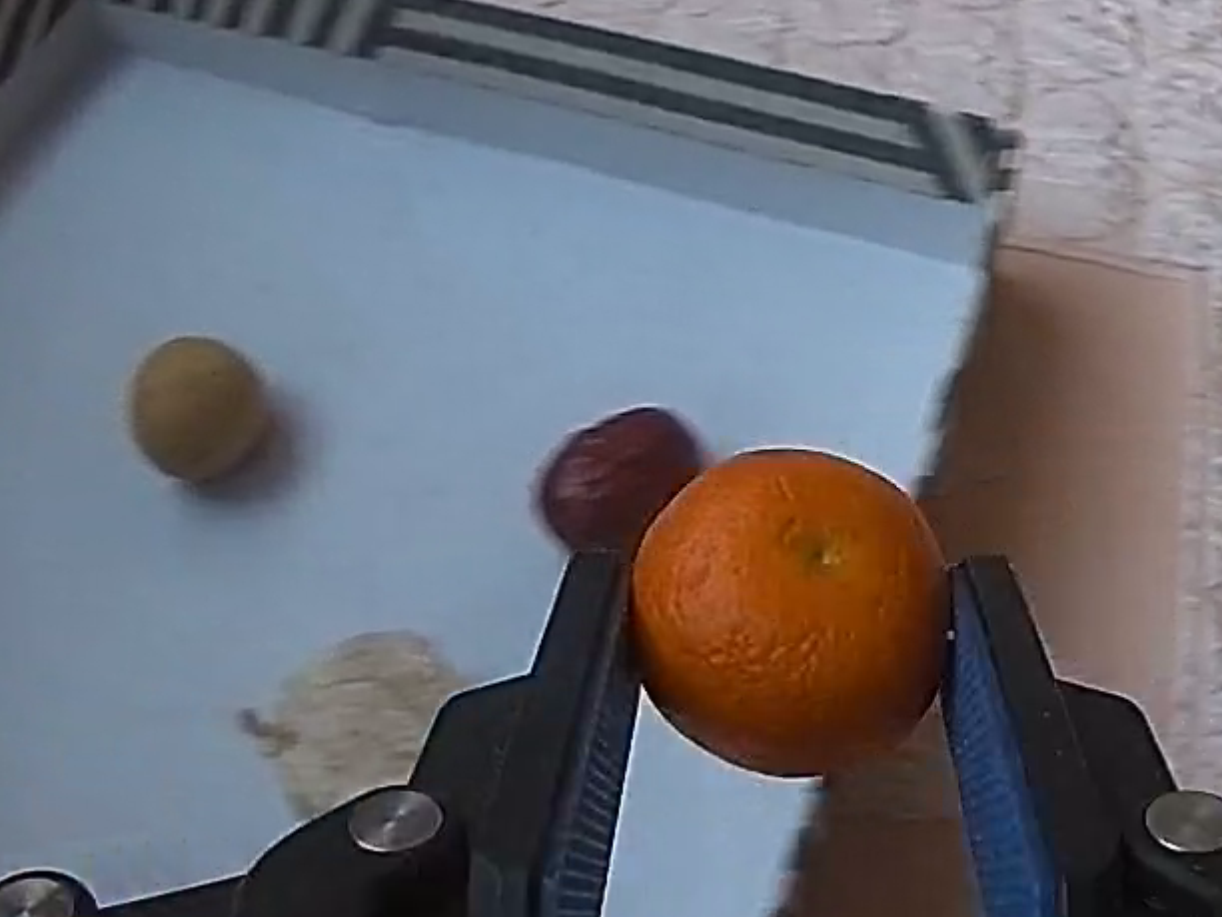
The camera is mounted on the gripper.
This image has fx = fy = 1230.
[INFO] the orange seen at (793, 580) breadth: 1.2 inches.
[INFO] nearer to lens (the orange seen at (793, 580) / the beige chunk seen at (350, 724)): The orange.
